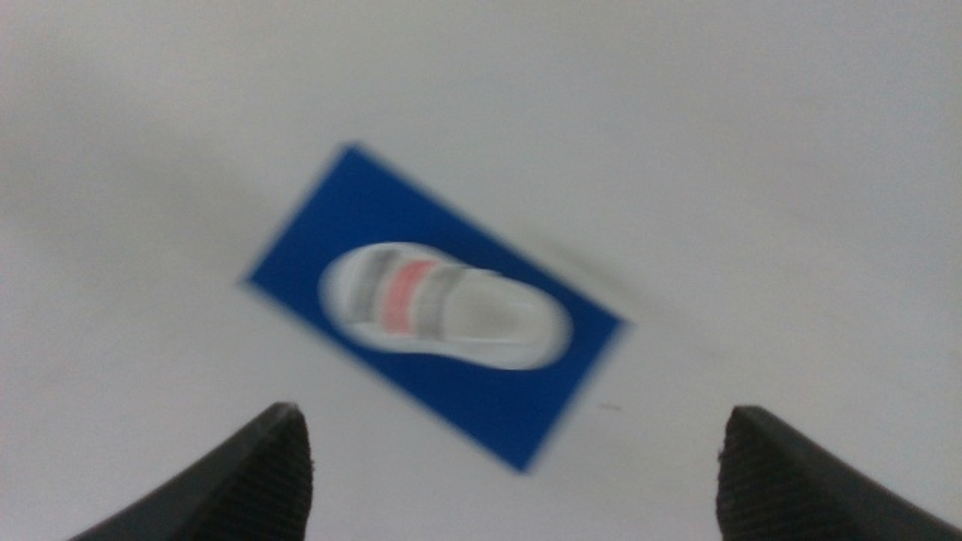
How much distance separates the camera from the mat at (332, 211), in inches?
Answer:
about 15.7 in
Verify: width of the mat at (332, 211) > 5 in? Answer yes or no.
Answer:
no
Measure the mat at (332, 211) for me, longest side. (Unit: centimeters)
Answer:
about 19.1 cm
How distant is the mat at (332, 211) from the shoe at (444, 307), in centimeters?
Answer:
about 9.5 cm
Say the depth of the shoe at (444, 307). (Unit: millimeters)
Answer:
about 358 mm
